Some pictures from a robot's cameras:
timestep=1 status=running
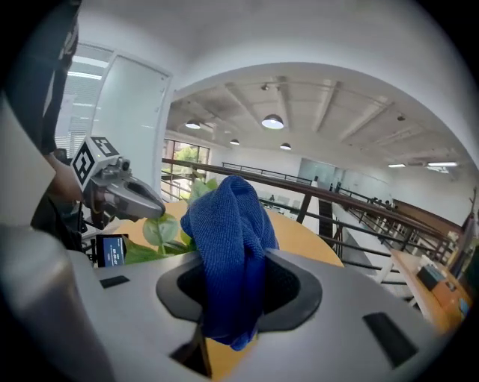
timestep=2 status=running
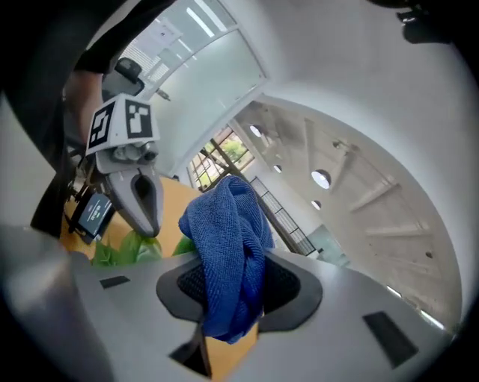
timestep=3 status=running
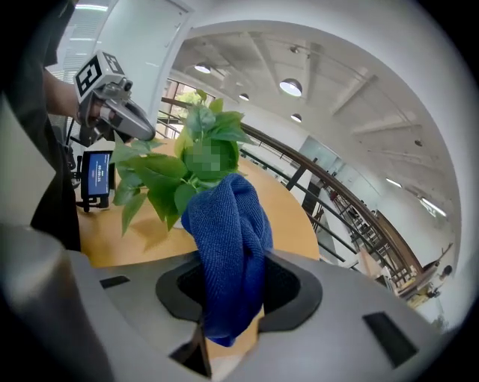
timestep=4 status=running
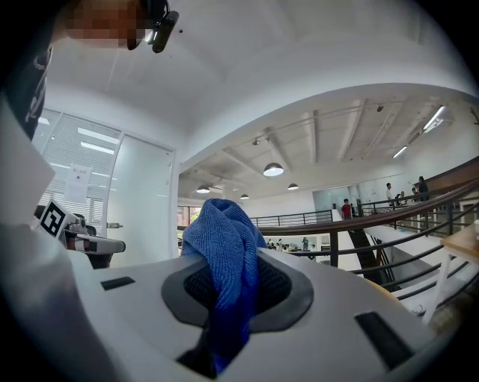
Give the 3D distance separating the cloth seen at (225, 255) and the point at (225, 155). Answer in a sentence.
My estimate is 4.23 m.
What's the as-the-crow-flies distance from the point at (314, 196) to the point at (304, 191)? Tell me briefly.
Just about 0.57 m.
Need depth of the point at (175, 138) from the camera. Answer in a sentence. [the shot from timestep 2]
It's roughly 1.48 m from the lens.
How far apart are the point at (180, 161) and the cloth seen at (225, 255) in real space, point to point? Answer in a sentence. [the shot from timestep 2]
It comes to 2.04 m.
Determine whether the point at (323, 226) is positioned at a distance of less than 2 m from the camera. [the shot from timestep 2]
no
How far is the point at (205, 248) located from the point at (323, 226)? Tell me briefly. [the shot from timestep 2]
Straight line: 6.48 m.
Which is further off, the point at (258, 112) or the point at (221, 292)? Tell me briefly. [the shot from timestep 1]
The point at (258, 112), by depth.
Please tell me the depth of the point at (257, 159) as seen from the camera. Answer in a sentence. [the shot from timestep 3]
Its depth is about 1.10 m.
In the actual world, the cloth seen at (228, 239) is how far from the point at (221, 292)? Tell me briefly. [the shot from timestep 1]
About 0.04 m apart.
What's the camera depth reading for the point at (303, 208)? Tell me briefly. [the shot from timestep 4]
Depth: 5.35 m.
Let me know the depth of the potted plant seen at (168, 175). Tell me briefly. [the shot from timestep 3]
Close to 0.18 m.
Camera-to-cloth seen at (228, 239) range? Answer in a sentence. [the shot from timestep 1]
It's roughly 0.08 m from the lens.
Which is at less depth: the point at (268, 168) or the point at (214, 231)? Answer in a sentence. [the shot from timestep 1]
It looks like the point at (214, 231) is nearer.
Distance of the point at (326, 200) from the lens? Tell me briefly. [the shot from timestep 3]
Estimated at 4.22 m.
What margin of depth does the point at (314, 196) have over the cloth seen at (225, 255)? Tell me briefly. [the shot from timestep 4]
5.10 m, approximately.
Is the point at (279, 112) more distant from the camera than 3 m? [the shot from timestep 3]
yes
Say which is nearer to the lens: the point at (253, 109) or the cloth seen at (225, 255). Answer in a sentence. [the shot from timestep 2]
The cloth seen at (225, 255) is closest.
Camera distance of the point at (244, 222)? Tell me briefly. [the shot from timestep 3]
Roughly 0.10 m from the viewpoint.
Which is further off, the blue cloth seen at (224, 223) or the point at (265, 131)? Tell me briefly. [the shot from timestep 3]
Probably the point at (265, 131).
